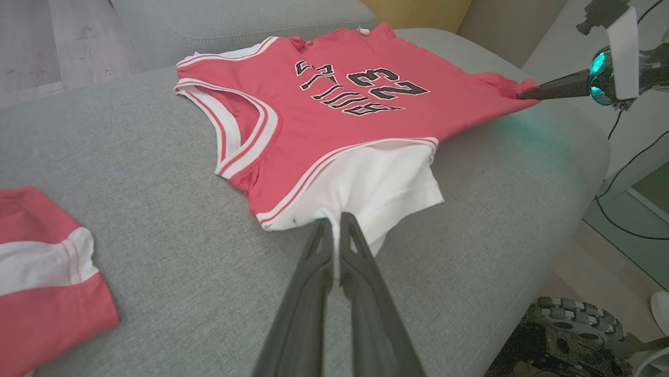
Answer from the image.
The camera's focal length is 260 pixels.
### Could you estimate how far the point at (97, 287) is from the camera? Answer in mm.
approximately 156 mm

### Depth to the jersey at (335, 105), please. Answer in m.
approximately 0.291 m

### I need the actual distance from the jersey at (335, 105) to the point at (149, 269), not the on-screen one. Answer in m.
approximately 0.234 m

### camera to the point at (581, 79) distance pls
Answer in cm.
approximately 27.7 cm

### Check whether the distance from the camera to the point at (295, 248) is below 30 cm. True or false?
true

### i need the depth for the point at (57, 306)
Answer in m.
approximately 0.138 m

